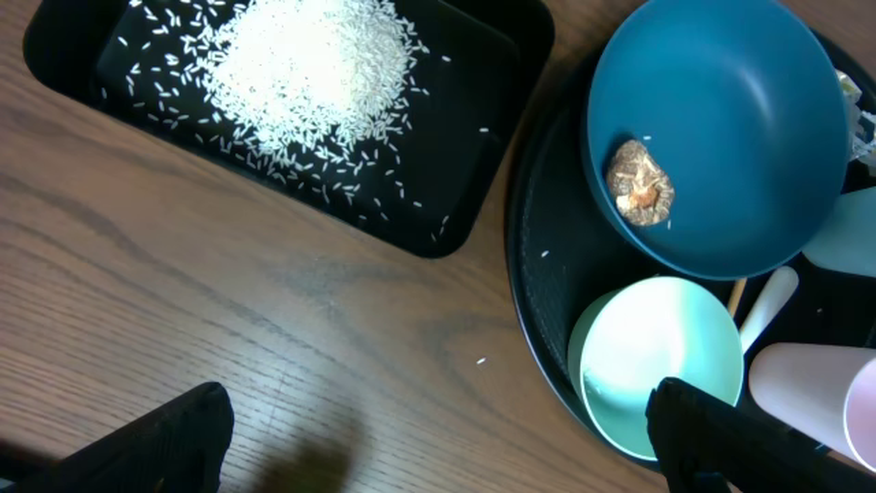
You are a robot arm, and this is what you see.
Were the photo reflected across its horizontal midline, where would the white cup @ (x=821, y=397) end up, right or left?
a: left
b: right
b
If the white cup @ (x=821, y=397) were moved to the opposite side of the gripper, would it then be to the left of the gripper from the camera's view?
a: no
b: yes
b
